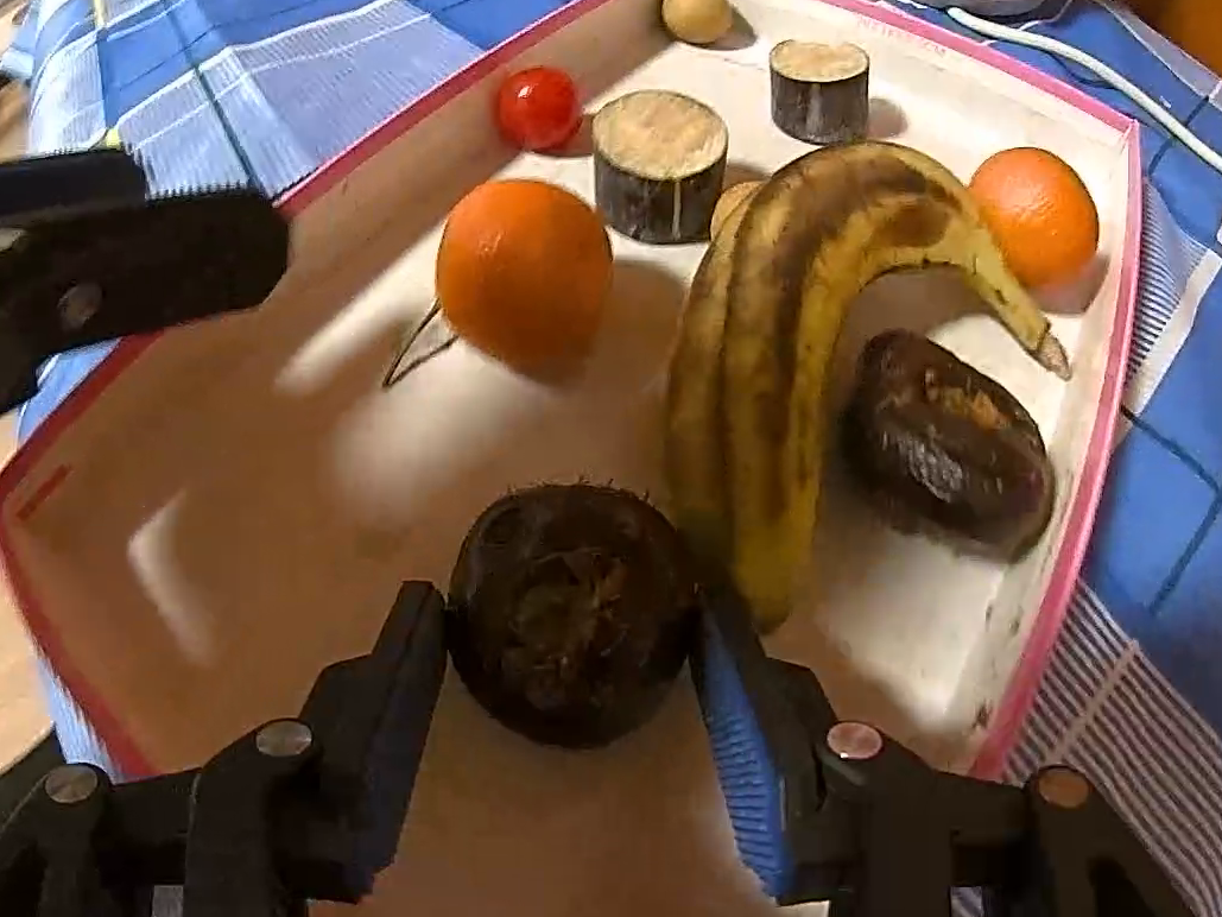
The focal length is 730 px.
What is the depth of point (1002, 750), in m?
0.091
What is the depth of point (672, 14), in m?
0.244
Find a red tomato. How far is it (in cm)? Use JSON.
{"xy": [538, 109], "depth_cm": 20.4}
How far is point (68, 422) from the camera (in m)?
0.139
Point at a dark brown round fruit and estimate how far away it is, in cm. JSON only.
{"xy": [571, 586], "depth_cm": 10.2}
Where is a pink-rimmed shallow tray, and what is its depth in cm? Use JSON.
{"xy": [215, 522], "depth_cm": 15.2}
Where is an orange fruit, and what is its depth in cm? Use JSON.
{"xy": [525, 259], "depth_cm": 14.3}
